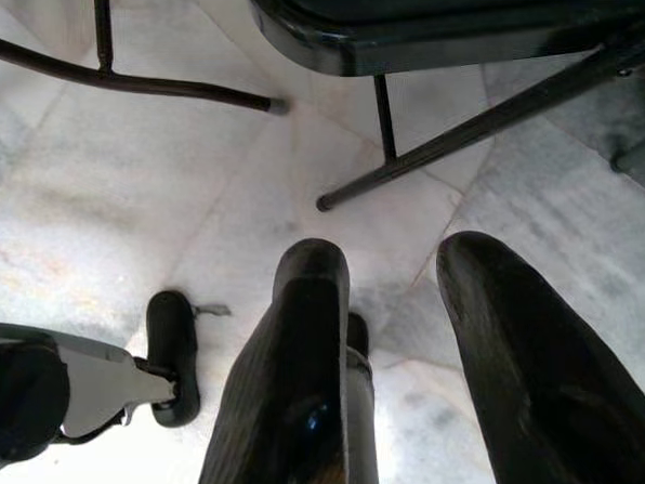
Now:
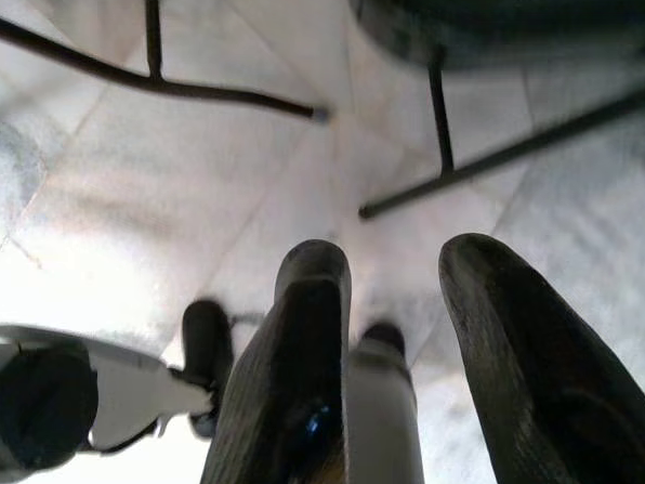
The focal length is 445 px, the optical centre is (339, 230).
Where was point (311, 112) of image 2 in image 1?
[268, 103]
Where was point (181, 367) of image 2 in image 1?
[145, 357]
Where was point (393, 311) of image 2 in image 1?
[353, 300]
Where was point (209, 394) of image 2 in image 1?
[172, 383]
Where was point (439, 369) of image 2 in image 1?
[396, 358]
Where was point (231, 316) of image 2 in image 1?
[194, 307]
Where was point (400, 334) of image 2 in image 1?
[364, 323]
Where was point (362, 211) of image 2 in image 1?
[320, 202]
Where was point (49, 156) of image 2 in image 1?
[12, 151]
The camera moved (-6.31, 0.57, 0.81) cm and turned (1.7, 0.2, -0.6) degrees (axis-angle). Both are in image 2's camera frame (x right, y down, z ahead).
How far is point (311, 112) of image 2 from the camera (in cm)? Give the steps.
In image 1: (268, 103)
Lens distortion: small
Without the rotation = (268, 103) rotated by (-1.7, -0.2, 0.6) degrees = (268, 116)
Disparity in x = 268 - 311 = -43 px
Pixels from centre = 268 - 339 = -71 px
Depth = (focal length * move right - pixels from centre * move ahead) / disparity = (445 * (-6.31) - (-71) * 0.81) / (-43) = (-2807.95 - (-57.51)) / (-43) = -2750.44 / (-43) = 64.0 cm
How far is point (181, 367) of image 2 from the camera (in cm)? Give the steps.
In image 1: (145, 357)
Lens distortion: small
Without the rotation = (145, 357) rotated by (-1.7, -0.2, 0.6) degrees = (140, 370)
Disparity in x = 140 - 181 = -41 px
Pixels from centre = 140 - 339 = -199 px
Depth = (focal length * move right - pixels from centre * move ahead) / disparity = (445 * (-6.31) - (-199) * 0.81) / (-41) = (-2807.95 - (-161.19)) / (-41) = -2646.76 / (-41) = 64.6 cm
